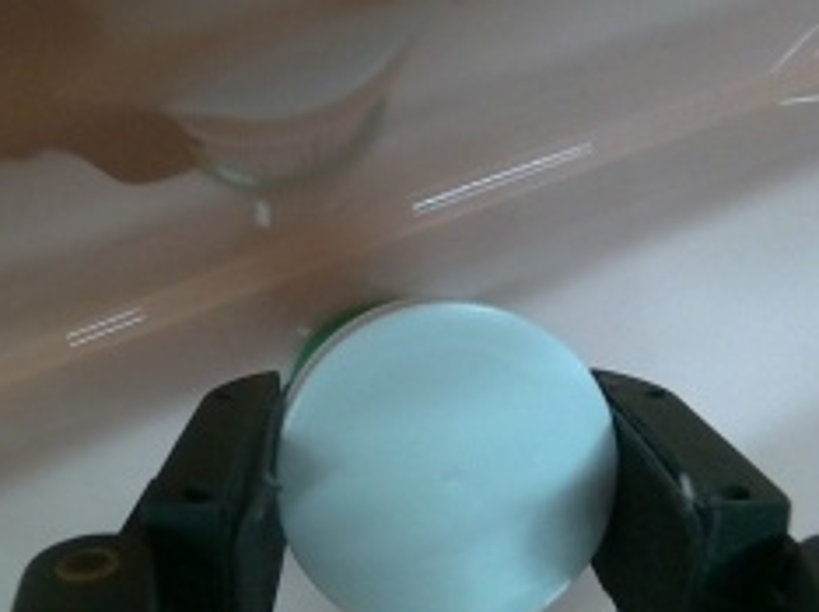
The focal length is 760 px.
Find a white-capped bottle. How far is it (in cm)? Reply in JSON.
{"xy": [442, 466], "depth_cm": 8.9}
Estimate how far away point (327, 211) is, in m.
0.14
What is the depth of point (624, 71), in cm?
13.9
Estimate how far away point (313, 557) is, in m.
0.09
